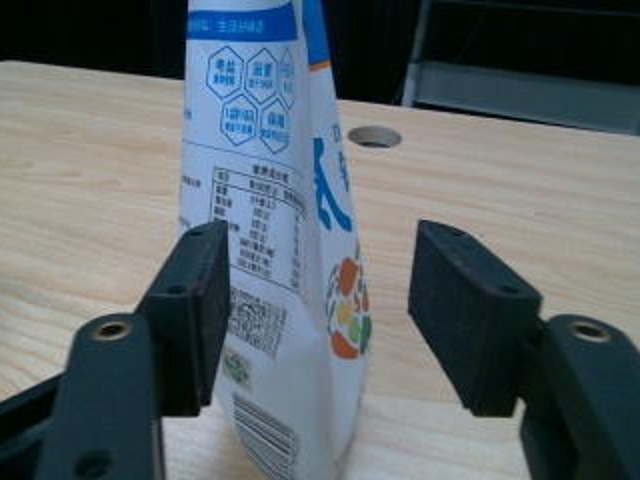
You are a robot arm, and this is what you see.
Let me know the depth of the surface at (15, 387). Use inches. Approximately 7.1 inches.
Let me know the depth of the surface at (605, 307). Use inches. Approximately 9.6 inches.
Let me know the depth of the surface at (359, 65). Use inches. Approximately 63.7 inches.
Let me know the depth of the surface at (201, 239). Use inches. Approximately 3.5 inches.
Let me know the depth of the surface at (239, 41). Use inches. Approximately 4.2 inches.
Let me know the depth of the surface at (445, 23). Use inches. Approximately 59.9 inches.
